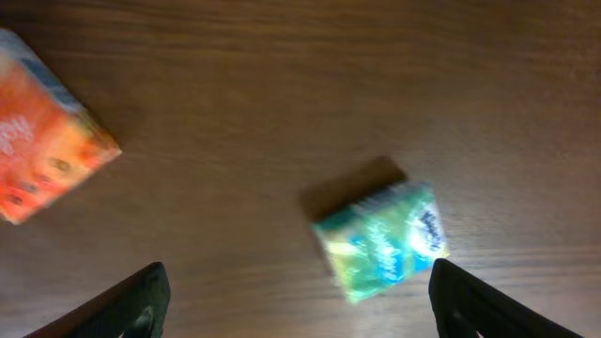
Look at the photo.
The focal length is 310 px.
(1) quick one: does the green packet at <382, 240> move right or left to get to the orange tissue pack at <57, 146>?
Solution: Left.
(2) Within the camera frame, is the orange tissue pack at <57, 146> situated up or down from the green packet at <382, 240>?
Solution: Up.
(3) Is the green packet at <382, 240> small enough across to fit between gripper fingers set to 5 centimetres? Yes or no?
Solution: No.
